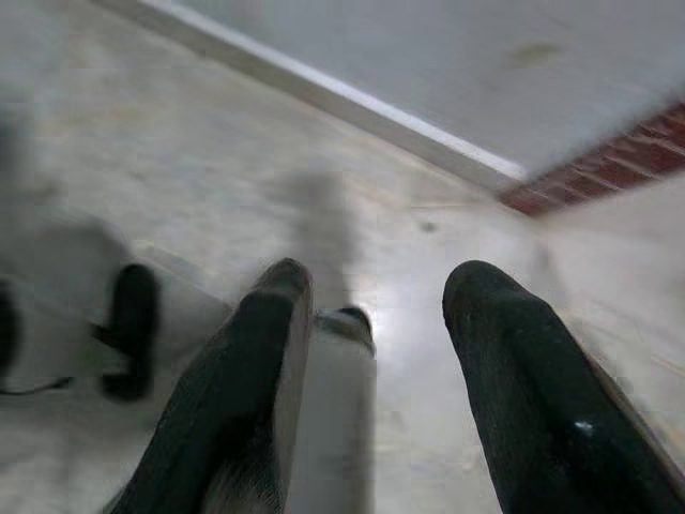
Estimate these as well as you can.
1. Let me know the depth of the spot at pixel (545, 77). Tell me briefly.
Estimated at 37.0 cm.
2. Let me know the depth of the spot at pixel (405, 477). Tell me briefly.
Estimated at 63.6 cm.
3. Let me know the depth of the spot at pixel (589, 103). Tell me briefly.
Estimated at 37.2 cm.
4. Let me know the depth of the spot at pixel (143, 200). Tell me briefly.
Estimated at 66.5 cm.
5. Let me know the depth of the spot at pixel (271, 350). Tell me briefly.
Estimated at 6.3 cm.
6. Let me know the depth of the spot at pixel (563, 142). Tell me briefly.
Estimated at 45.1 cm.
